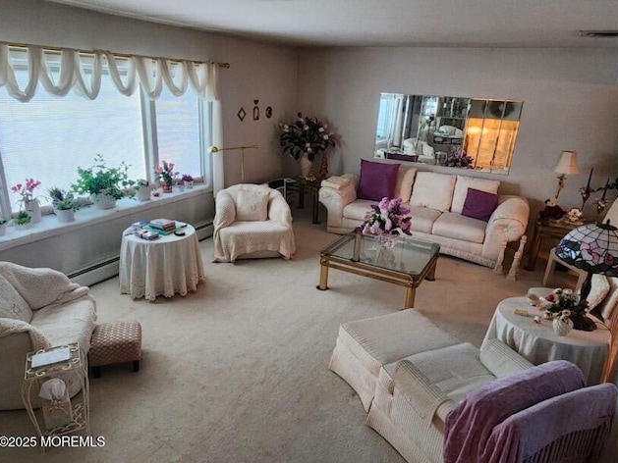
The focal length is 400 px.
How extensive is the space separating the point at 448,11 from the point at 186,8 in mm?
1896

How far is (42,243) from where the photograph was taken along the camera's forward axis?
3374 millimetres

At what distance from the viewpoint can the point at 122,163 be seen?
4177 millimetres

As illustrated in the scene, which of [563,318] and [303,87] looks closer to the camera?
[563,318]

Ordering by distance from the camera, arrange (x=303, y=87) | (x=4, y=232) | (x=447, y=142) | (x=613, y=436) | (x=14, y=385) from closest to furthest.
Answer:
(x=613, y=436) → (x=14, y=385) → (x=4, y=232) → (x=447, y=142) → (x=303, y=87)

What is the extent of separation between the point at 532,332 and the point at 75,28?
410cm

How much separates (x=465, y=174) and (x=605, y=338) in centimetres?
328

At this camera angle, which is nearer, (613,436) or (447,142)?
(613,436)

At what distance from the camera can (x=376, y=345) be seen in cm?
243

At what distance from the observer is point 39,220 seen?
3.48 meters

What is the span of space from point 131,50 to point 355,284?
3.14m

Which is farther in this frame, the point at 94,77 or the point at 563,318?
the point at 94,77

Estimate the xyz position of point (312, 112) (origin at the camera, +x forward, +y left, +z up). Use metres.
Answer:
(6.32, -0.06, 1.86)

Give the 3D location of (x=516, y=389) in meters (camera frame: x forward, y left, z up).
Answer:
(1.64, -0.84, -0.64)

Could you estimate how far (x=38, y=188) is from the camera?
11.6 feet

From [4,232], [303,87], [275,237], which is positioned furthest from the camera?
[303,87]

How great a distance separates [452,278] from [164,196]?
3302 millimetres

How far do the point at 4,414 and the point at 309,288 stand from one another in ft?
8.03

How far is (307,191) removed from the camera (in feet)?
21.9

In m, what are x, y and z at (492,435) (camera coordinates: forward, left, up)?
(1.52, -0.69, -0.76)

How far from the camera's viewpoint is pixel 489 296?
13.1 ft

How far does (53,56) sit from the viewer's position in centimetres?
328

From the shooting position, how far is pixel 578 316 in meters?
2.50
